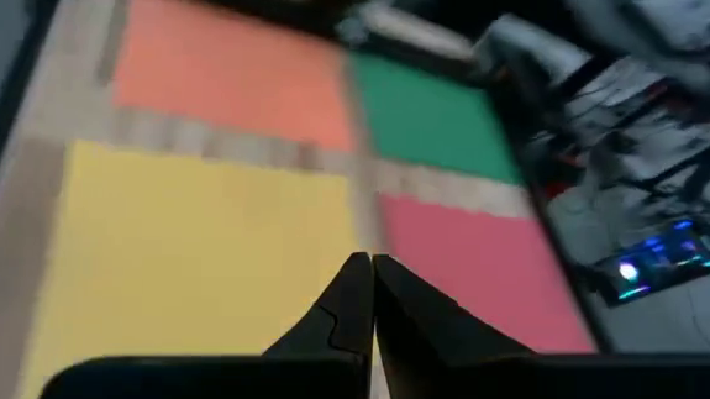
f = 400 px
What's the z-distance of pixel (140,329) from the camera? [centimeters] 32.1 centimetres.
What's the z-distance of pixel (100,158) from the camera? [centimeters] 38.2 centimetres.
What's the z-distance of pixel (109,324) from the camera? [centimeters] 31.2 centimetres.
